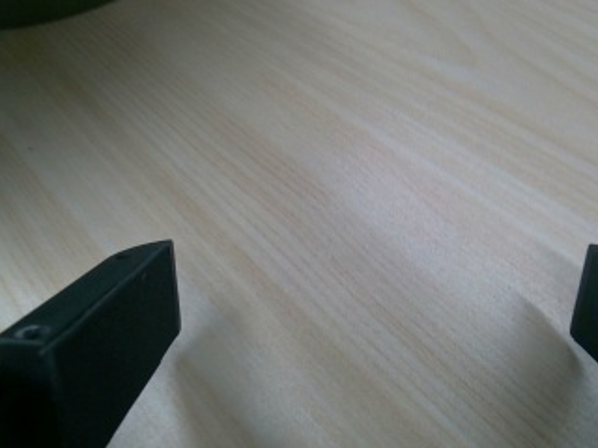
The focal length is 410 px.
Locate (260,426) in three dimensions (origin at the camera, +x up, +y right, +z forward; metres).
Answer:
(-0.058, -0.011, 0.116)

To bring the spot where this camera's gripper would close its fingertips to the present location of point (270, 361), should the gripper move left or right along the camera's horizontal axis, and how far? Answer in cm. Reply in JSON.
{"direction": "left", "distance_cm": 2.7}

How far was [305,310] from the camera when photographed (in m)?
0.131

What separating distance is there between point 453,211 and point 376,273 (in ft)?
0.120

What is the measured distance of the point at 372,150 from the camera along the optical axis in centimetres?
15.8

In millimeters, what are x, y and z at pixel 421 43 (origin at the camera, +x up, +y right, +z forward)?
(84, 57, 184)

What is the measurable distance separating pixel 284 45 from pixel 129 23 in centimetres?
8.3

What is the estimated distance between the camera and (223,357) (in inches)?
5.00

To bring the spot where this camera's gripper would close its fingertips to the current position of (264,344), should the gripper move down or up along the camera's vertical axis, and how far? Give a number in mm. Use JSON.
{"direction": "down", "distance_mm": 31}

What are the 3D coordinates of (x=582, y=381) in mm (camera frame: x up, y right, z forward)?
(-46, 82, 110)

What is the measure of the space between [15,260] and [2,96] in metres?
0.090

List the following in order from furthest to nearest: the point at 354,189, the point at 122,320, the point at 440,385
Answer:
1. the point at 354,189
2. the point at 440,385
3. the point at 122,320

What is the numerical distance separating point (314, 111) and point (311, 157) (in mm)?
24

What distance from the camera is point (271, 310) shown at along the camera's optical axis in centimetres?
13.2

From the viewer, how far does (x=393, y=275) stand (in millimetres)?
133

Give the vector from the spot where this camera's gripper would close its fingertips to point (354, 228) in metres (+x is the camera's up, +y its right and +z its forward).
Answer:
(0.005, 0.001, 0.032)

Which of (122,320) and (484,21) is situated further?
(484,21)

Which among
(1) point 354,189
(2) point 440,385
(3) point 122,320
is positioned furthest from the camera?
(1) point 354,189

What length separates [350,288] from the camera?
13.3cm

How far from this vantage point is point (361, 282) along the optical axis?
13.3 cm

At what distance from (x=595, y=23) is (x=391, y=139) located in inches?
4.75

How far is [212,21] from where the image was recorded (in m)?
0.207

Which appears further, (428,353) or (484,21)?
(484,21)

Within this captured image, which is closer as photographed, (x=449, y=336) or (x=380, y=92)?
(x=449, y=336)

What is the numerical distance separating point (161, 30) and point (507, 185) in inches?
7.00

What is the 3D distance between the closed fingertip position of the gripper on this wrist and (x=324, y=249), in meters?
0.031

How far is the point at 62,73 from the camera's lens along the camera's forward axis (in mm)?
200
